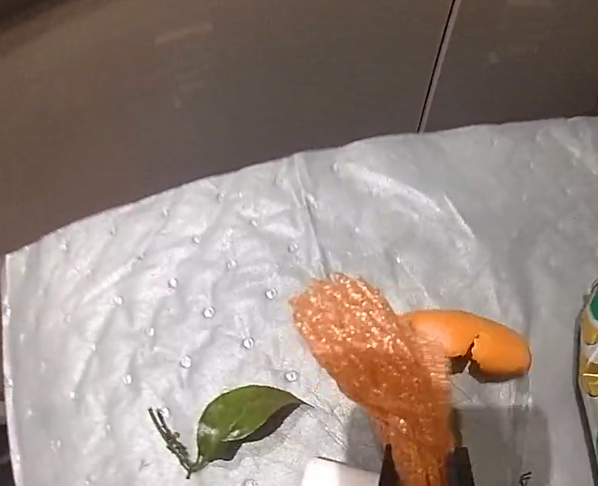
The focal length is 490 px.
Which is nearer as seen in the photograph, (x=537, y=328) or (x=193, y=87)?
(x=537, y=328)

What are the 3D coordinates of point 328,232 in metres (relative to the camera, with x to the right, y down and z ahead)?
(0.016, -0.006, 0.264)

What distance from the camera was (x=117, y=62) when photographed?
29.5 centimetres

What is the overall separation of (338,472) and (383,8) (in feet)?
0.932

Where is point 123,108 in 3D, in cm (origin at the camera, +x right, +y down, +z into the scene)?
(-13.0, -10.1, 33.0)

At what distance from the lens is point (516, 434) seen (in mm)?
206

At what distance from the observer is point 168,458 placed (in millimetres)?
217

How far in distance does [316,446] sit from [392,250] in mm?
109

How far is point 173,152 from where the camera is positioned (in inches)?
15.26

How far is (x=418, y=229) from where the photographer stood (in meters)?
0.261

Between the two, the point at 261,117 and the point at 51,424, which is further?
the point at 261,117

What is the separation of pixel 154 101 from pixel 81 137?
64mm

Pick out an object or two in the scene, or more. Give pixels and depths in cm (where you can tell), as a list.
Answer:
- orange foam fruit net (385,373)
- silver sheet (132,326): 25.1 cm
- green leaf (239,421): 20.8 cm
- orange peel (486,346): 19.8 cm

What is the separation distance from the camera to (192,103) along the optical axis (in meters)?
0.347

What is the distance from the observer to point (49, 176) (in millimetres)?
363

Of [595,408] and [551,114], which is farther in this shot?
[551,114]

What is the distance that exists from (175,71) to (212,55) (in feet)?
0.089

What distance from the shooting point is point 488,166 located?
10.99 inches
